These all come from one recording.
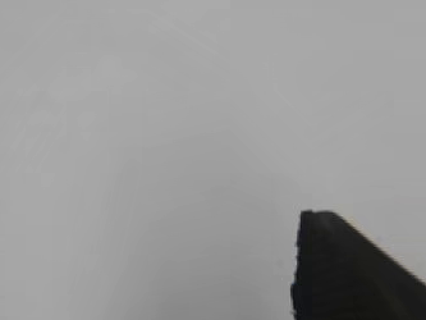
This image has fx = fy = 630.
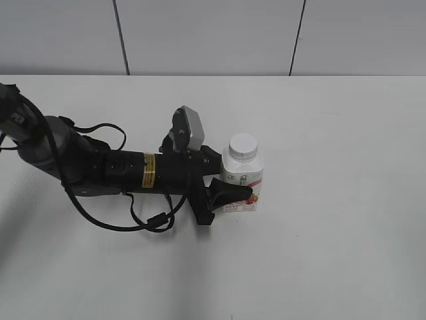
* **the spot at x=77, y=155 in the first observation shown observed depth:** 41.0 cm
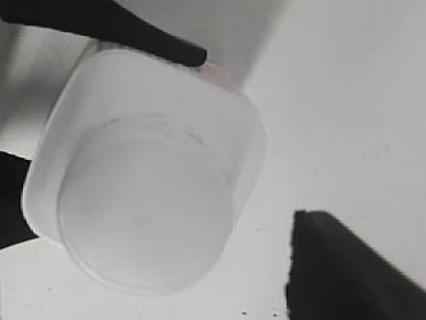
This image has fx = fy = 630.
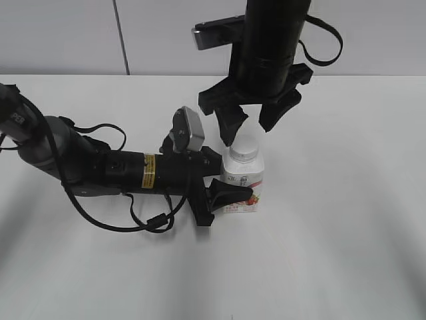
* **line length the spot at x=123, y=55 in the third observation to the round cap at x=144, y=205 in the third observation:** 4.3 cm
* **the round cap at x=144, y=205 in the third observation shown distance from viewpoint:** 13.5 cm
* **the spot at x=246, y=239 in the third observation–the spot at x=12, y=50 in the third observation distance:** 12.7 cm
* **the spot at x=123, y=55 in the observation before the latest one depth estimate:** 15.6 cm
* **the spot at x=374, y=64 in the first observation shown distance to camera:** 47.3 cm
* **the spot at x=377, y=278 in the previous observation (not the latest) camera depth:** 9.6 cm
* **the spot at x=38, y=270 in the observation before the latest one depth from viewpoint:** 27.4 cm
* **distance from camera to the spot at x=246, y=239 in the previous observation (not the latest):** 27.7 cm
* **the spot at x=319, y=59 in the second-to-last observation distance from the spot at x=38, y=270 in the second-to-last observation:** 15.0 cm
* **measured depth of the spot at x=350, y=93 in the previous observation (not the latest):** 25.8 cm
